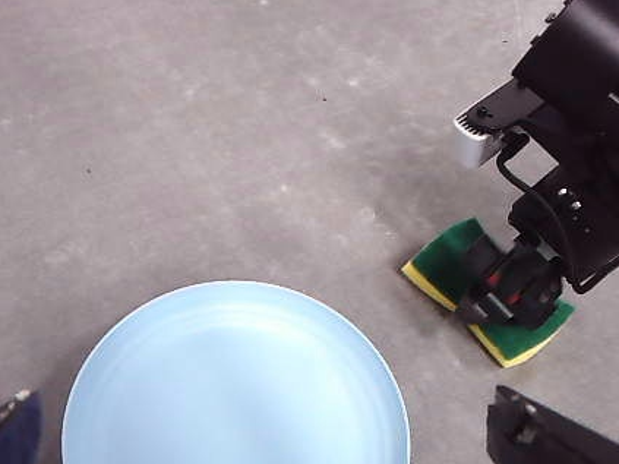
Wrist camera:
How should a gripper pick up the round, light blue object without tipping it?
Grip the rim and keep it level.
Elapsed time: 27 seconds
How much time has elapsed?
27 seconds
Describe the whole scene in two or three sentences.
A light blue round plate rests on a grey, slightly marked surface. To its right, a black robotic arm holds a green and yellow sponge. Dark parts are also partly visible at the lower corners of the view.
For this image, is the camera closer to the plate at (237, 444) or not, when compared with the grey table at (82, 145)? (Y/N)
Y
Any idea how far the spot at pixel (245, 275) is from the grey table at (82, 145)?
~18.4 cm
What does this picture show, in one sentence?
A black robot arm grips a green and yellow sponge beside a light blue plate on a grey surface.
